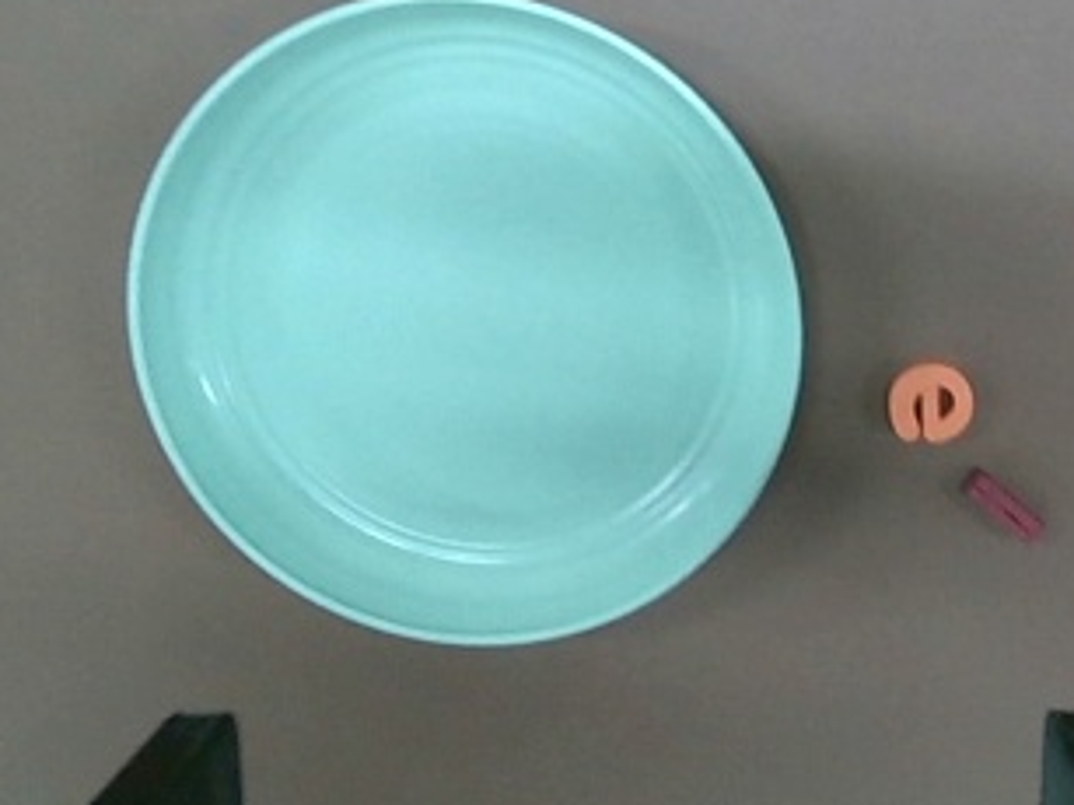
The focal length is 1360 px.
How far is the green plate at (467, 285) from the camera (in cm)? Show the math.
Actual span ≈ 19.6 cm
Opposite edges: (131, 318), (799, 318)
Span in the image = 799 − 131 = 668 px
Distance = focal length × actual span ÷ span in the image = 1360 × 19.6 ÷ 668 = 39.9 cm
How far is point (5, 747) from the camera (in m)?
0.456
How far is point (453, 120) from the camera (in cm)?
40.2
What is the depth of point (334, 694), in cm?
44.7
